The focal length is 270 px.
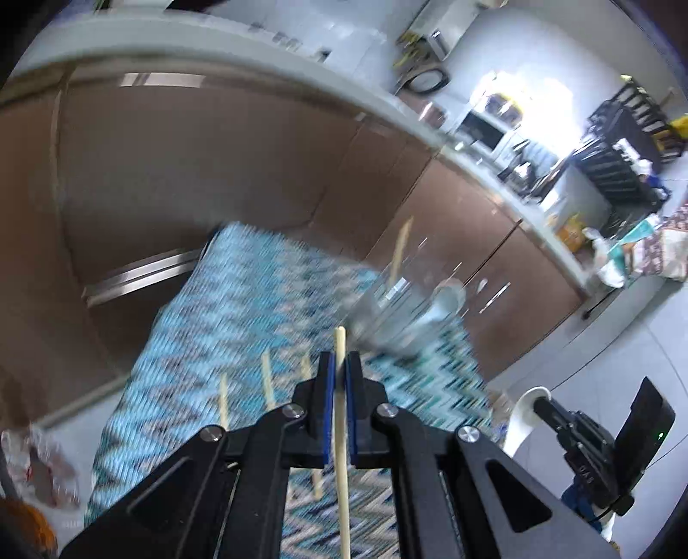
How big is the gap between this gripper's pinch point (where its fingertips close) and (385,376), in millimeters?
293

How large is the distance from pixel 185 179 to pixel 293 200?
28.2cm

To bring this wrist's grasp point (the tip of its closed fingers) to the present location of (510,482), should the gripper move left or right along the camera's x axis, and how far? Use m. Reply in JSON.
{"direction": "right", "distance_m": 0.047}

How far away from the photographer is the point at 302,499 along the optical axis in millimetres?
218

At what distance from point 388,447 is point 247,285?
36.5 cm

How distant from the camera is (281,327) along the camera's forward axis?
1.218ft

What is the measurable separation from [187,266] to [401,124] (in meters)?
0.635

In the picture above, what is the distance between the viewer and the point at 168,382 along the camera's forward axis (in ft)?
0.783

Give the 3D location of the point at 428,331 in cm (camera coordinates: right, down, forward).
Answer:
(13.9, 6.6, 39.6)

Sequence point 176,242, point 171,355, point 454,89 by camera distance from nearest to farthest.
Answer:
point 171,355
point 176,242
point 454,89

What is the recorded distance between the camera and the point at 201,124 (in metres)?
0.266

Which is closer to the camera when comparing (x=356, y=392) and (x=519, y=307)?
(x=356, y=392)

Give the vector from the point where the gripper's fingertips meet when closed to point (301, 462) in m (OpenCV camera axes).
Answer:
(-0.011, 0.016, -0.065)

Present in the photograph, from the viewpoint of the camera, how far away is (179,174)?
301 millimetres

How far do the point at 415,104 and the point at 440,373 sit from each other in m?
1.372

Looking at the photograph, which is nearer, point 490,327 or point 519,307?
point 519,307

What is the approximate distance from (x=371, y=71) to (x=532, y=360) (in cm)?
160.3

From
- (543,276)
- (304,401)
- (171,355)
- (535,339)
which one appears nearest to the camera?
(304,401)

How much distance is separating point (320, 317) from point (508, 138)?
1.522 m

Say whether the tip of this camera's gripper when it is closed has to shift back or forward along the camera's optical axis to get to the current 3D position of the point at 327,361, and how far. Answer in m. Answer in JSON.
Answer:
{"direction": "back", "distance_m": 0.018}

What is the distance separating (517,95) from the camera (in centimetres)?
103.6

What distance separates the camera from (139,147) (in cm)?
21.8

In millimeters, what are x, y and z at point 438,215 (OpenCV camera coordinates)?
(425, -319, 1057)

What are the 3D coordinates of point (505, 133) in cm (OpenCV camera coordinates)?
(95.4, -90.2, 111.4)

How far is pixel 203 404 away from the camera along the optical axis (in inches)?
9.67

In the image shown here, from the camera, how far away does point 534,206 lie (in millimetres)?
1196
